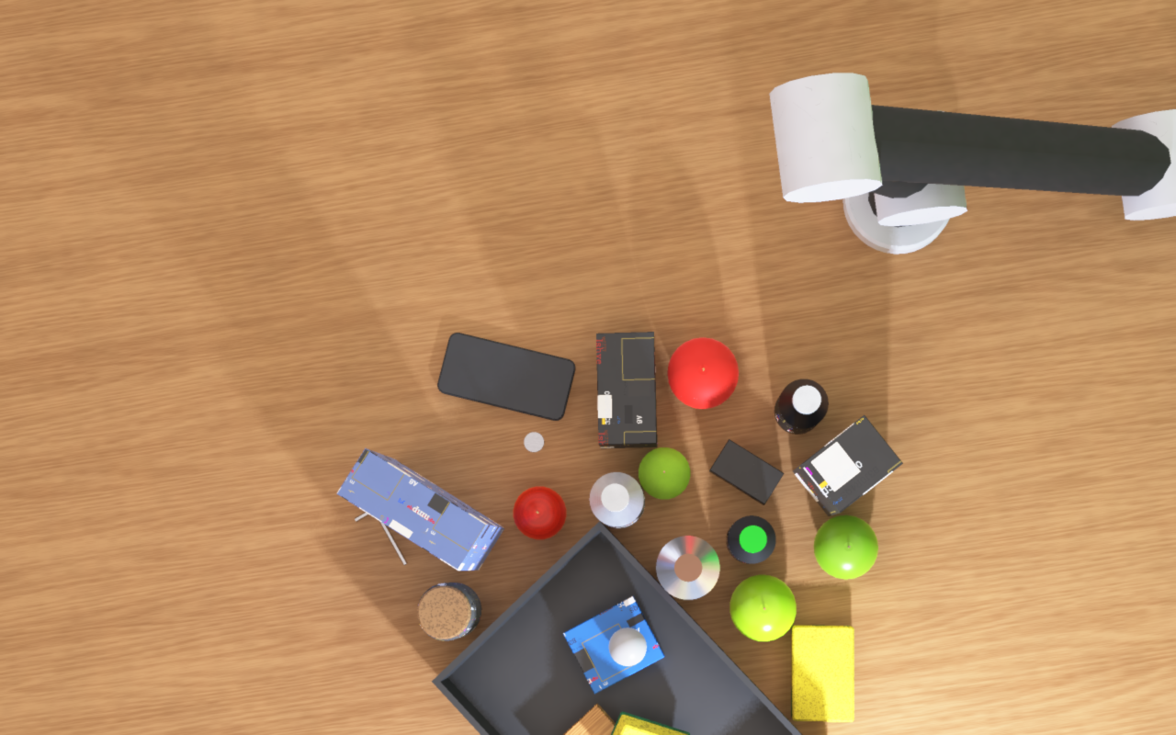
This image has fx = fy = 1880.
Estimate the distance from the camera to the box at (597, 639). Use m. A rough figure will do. 2.1 m.
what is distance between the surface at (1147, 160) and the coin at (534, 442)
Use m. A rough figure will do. 0.8 m.
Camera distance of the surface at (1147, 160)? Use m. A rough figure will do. 2.0 m.
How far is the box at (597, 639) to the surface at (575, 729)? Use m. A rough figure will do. 0.1 m.
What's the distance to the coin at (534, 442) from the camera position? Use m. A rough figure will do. 2.2 m.
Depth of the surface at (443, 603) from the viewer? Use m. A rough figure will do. 2.1 m.
